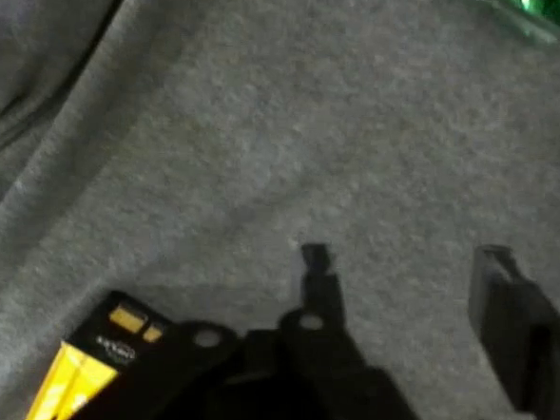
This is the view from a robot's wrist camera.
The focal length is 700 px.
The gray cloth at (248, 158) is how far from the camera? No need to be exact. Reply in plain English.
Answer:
32 cm, roughly.
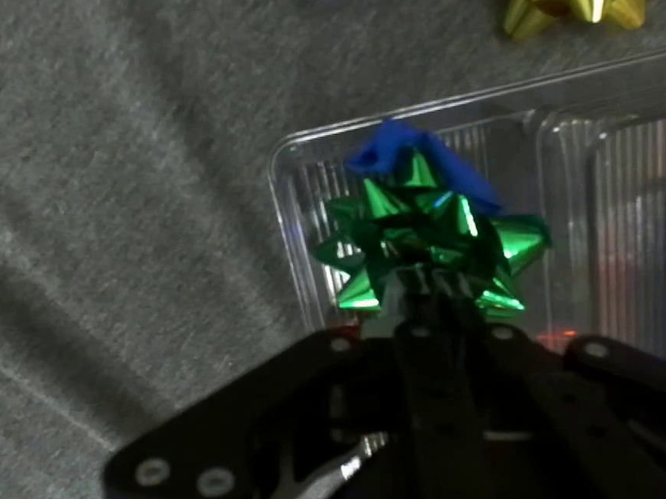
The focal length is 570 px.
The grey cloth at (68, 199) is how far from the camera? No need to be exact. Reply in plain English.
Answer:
20 cm, roughly.
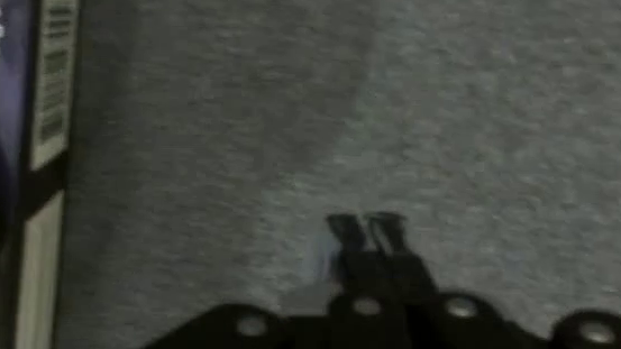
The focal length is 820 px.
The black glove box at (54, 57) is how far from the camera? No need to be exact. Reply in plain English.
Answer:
21 cm, roughly.
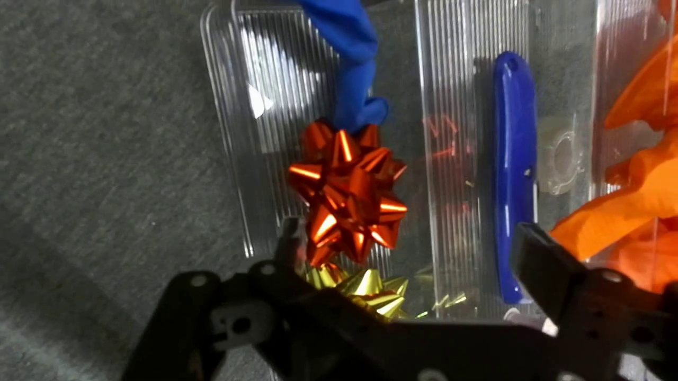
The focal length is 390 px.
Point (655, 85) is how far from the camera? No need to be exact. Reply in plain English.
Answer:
17 cm, roughly.
